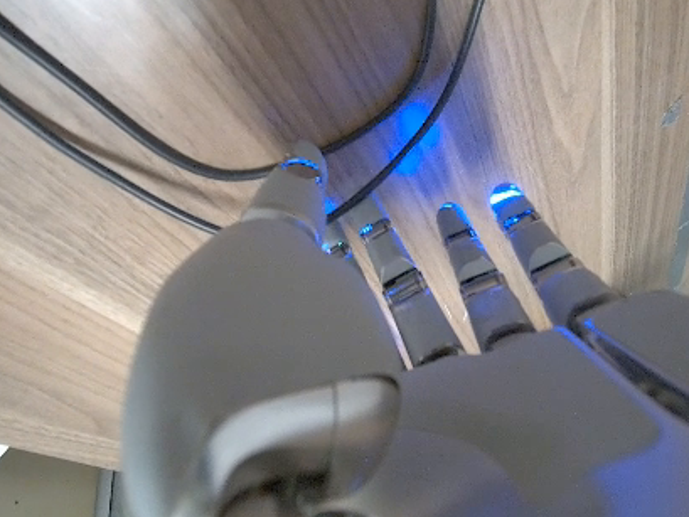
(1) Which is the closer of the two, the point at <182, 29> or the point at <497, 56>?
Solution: It looks like the point at <182, 29> is nearer.
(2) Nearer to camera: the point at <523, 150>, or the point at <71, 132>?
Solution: The point at <71, 132> is in front.
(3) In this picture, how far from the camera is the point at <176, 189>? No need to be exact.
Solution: The camera is 163mm from the point at <176, 189>.
